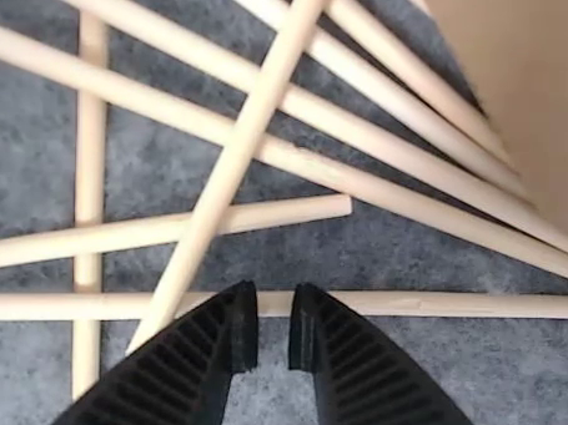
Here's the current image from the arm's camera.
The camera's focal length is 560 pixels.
**Identify whichever of point (426, 227) and point (110, 386) lies farther from the camera. Tell me briefly.**
Point (426, 227), by depth.

**Estimate the real-world distance between point (494, 335) and point (426, 227). Tell me briefly.**
It's about 33 millimetres.

**please estimate depth for point (56, 352)
Tell me briefly.**
Close to 130 millimetres.

**Not the pixel distance, the real one: how far is point (161, 345) from point (56, 352)? Tell me briefly.**
I'd say 42 millimetres.

